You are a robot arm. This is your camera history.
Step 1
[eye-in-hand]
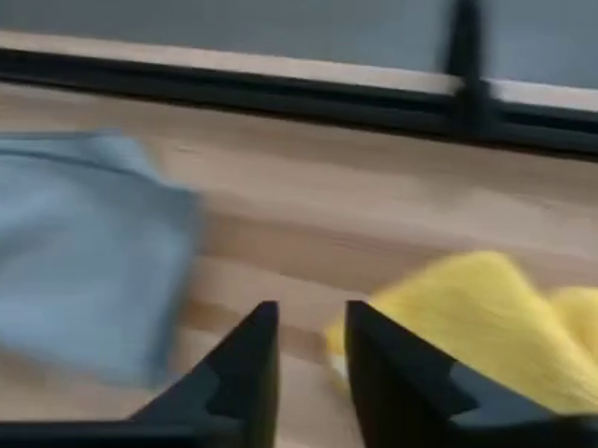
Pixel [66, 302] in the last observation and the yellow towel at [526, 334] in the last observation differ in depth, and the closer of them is the yellow towel at [526, 334] in the last observation.
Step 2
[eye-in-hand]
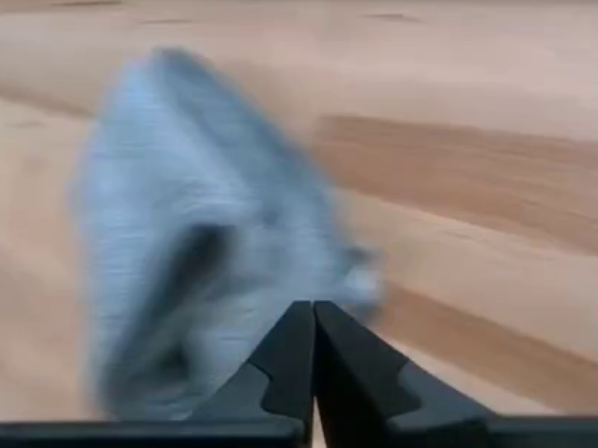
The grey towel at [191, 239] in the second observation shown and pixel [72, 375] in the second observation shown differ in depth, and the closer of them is the grey towel at [191, 239] in the second observation shown.
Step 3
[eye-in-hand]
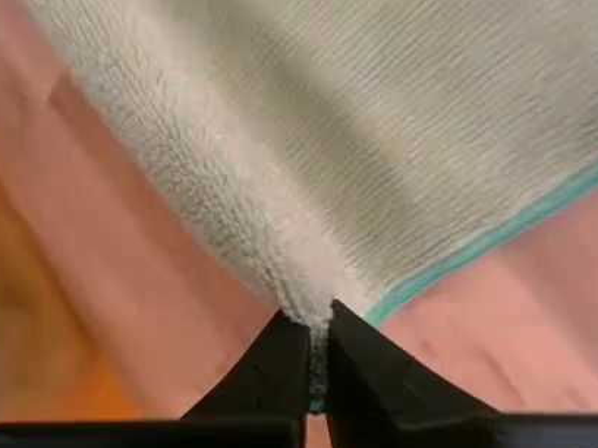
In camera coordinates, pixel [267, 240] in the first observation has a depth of 294 mm.
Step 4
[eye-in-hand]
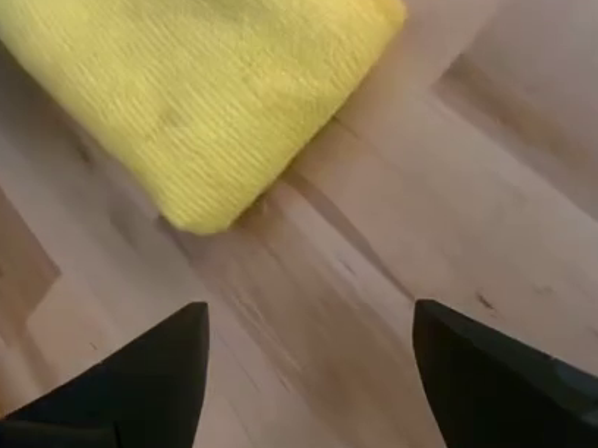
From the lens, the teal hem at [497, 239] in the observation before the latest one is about 135 mm away.
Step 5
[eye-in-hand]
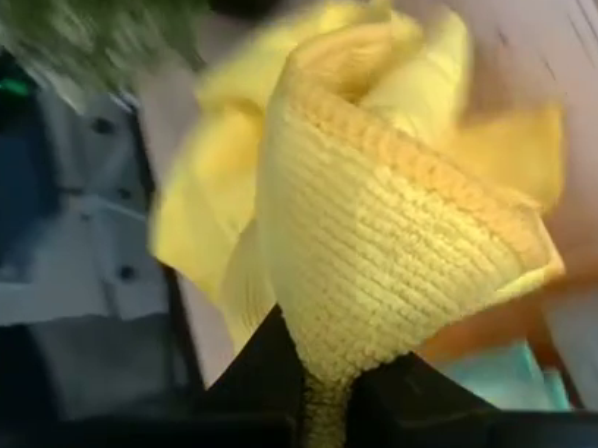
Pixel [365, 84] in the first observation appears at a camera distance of 302 mm.
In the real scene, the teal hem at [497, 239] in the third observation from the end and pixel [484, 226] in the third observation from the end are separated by 5 mm, point to point.
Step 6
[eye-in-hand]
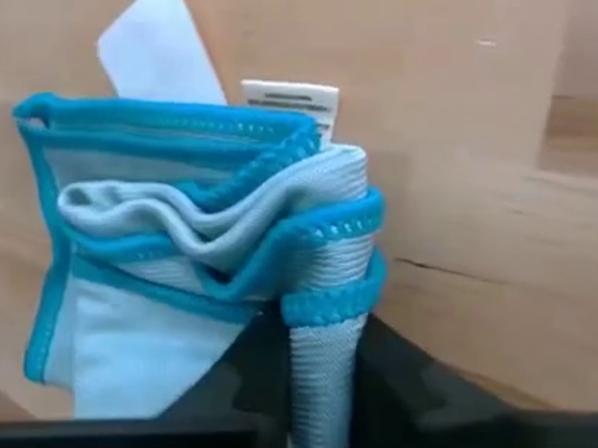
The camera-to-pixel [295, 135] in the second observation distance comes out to 196 mm.
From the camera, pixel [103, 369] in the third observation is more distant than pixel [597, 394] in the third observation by 57 mm.
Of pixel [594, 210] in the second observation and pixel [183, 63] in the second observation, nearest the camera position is pixel [594, 210] in the second observation.
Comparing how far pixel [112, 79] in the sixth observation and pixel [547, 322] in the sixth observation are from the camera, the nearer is pixel [547, 322] in the sixth observation.
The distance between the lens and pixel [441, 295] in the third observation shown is 143 mm.
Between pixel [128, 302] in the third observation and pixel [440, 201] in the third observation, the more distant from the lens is pixel [128, 302] in the third observation.
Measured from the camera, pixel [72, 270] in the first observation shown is 312 mm away.
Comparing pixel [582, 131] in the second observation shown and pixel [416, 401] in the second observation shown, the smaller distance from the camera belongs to pixel [416, 401] in the second observation shown.
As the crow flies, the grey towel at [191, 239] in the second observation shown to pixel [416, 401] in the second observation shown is 136 mm.
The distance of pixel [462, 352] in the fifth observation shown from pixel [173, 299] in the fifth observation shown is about 251 mm.
